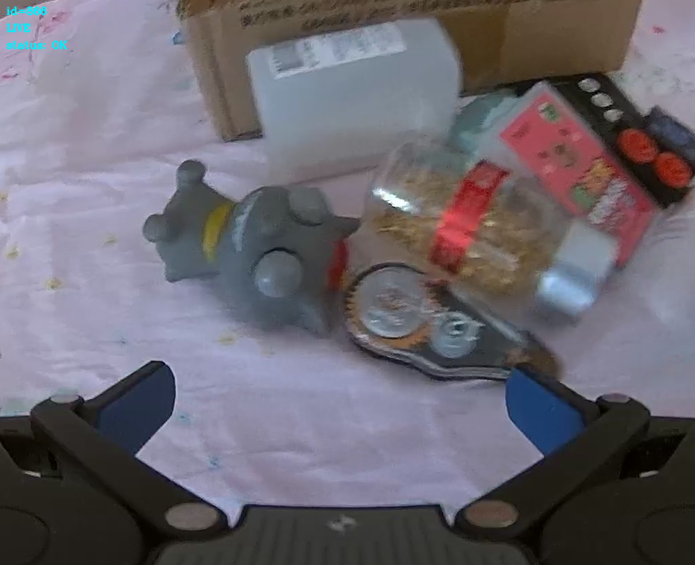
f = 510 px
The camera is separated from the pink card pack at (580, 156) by 20.5 centimeters.
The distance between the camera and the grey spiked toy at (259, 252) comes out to 17.2 centimeters.
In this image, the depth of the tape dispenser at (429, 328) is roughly 18.4 centimeters.
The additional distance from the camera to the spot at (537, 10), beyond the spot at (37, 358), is 3.2 centimeters.
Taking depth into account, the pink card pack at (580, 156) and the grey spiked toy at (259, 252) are 14.5 centimeters apart.
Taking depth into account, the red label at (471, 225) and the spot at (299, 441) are 9.6 centimeters apart.
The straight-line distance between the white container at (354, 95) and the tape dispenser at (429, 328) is 9.5 centimeters.
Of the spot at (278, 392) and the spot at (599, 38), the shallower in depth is the spot at (278, 392).
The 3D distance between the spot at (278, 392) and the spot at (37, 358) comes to 10.6 centimeters.
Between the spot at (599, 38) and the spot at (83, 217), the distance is 29.6 centimeters.
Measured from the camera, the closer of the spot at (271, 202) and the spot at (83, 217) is the spot at (271, 202).
